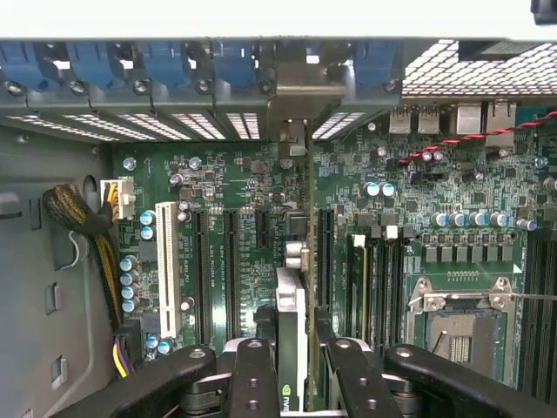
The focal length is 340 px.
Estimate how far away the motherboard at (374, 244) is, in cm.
23.0
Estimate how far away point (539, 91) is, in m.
0.178
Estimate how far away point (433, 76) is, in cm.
15.0
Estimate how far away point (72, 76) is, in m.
0.109
